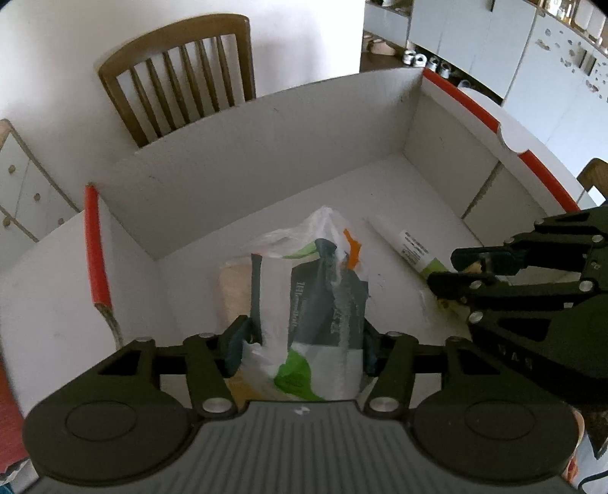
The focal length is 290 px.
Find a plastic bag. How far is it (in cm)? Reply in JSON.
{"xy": [309, 280], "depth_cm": 11.6}
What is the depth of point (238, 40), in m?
0.603
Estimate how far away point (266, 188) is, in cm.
21.4
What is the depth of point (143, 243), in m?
0.189
